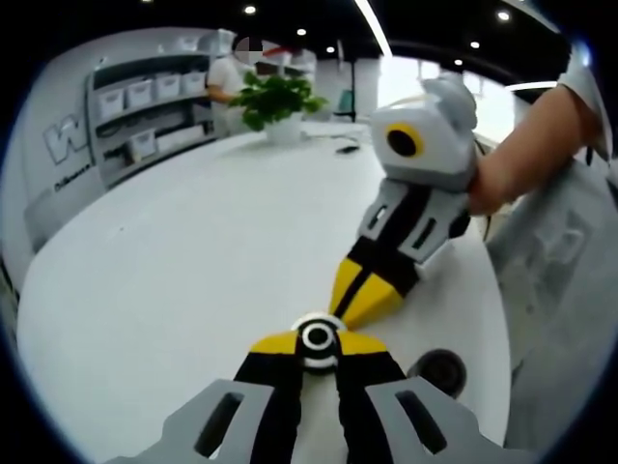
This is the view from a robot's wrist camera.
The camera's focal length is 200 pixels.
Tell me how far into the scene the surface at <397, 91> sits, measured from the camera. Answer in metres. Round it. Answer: About 3.48 meters.
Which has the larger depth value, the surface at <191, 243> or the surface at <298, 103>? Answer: The surface at <298, 103>.
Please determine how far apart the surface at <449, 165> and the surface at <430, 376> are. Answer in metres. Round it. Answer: About 0.13 meters.
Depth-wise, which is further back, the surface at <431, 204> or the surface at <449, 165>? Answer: The surface at <431, 204>.
